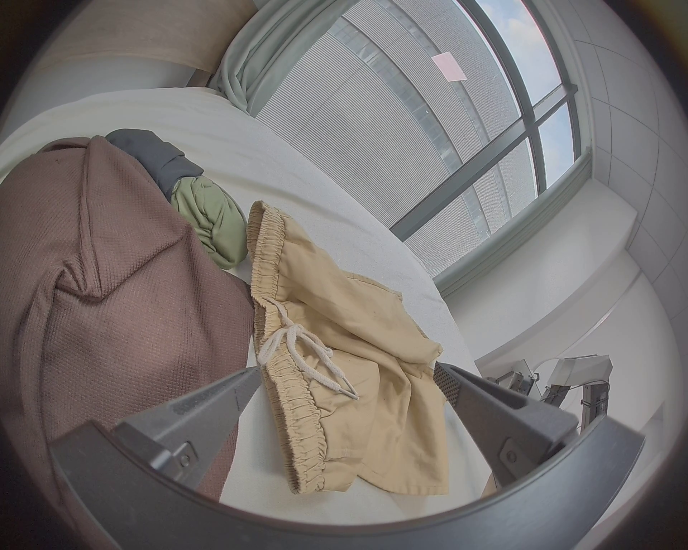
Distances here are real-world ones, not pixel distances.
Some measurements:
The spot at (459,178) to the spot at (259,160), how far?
1.416 m

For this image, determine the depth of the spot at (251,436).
0.116 m

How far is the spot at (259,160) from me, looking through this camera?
0.423 m

